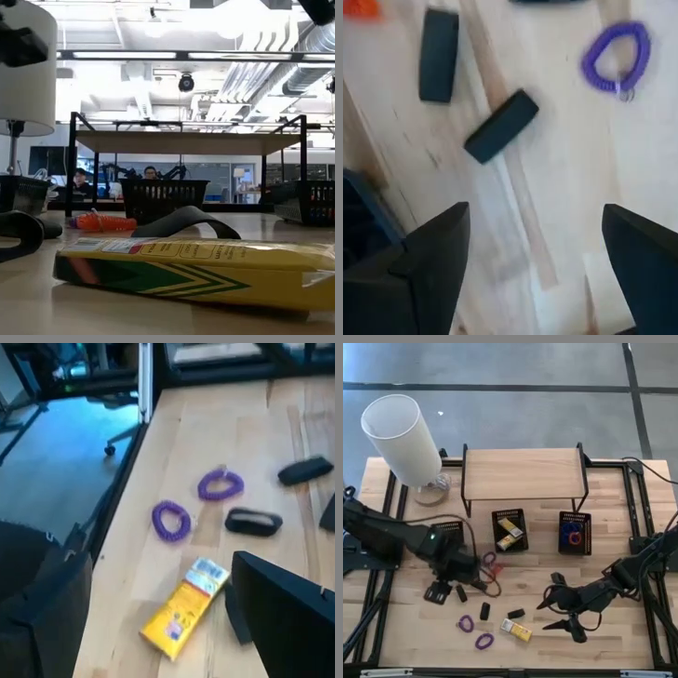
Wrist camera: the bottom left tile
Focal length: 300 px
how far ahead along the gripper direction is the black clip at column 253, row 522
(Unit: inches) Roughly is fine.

8 in

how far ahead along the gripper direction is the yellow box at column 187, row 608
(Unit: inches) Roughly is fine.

5 in

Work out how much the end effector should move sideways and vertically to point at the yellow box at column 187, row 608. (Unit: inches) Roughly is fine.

1 in right; 5 in down

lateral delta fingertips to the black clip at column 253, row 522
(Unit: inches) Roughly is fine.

4 in right

